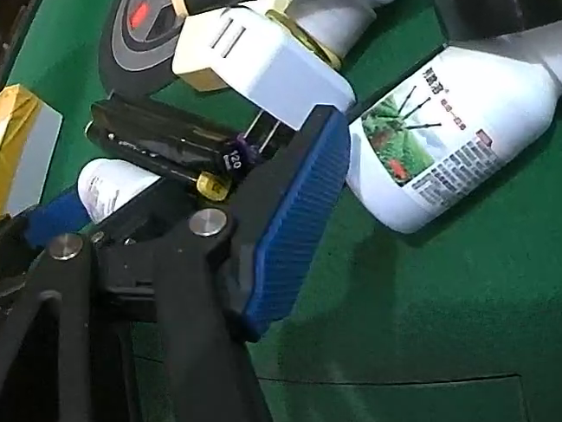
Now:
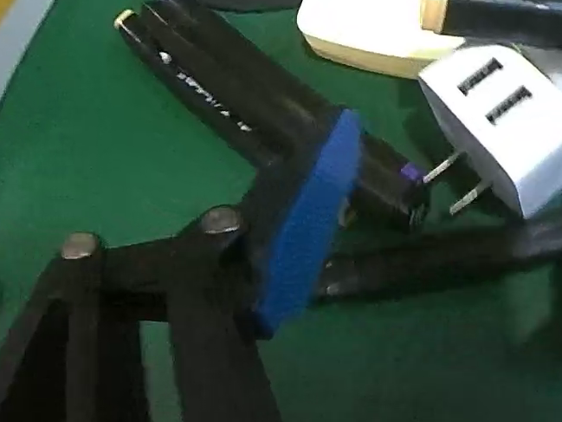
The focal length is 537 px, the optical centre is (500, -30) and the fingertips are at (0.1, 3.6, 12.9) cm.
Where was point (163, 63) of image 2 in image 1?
[112, 142]
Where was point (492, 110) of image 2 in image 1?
[226, 50]
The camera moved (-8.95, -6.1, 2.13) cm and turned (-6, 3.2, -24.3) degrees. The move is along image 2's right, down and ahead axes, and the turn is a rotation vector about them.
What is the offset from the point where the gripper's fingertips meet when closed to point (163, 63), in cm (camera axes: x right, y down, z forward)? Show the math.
Same point in image 1: (112, 142)
Lens distortion: too large to triangulate
Estimated depth ~ 17.7 cm
Right of the camera ~ -13.2 cm
Down from the camera ~ 3.6 cm
From the fingertips = (right, down, depth) - fingertips = (-13.2, 3.6, 17.7) - (0.1, 3.6, 12.9) = (-13.3, 0.0, 4.8) cm
Would closing now pinch that exact spot? no
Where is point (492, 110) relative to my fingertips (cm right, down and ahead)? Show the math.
Same point in image 1: (226, 50)
Lens distortion: too large to triangulate
Estimated depth ~ 12.0 cm
Right of the camera = (x - centre x) * depth / focal length = (492 - 500) * 12.0 / 537 = -0.2 cm
Down from the camera = (y - centre y) * depth / focal length = (110 - (-30)) * 12.0 / 537 = 3.1 cm
From the fingertips = (right, down, depth) - fingertips = (-0.2, 3.1, 12.0) - (0.1, 3.6, 12.9) = (-0.3, -0.5, -0.9) cm
Would closing now pinch that exact spot? yes
